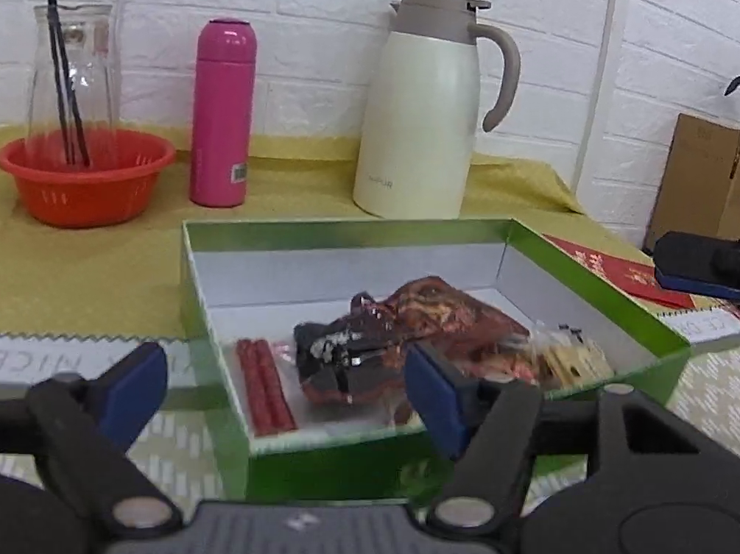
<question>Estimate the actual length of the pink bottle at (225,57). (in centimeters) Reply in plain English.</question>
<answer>It comes to about 20.1 centimeters.</answer>
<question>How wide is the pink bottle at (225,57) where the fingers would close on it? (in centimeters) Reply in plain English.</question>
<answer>Somewhere near 6.2 centimeters.</answer>
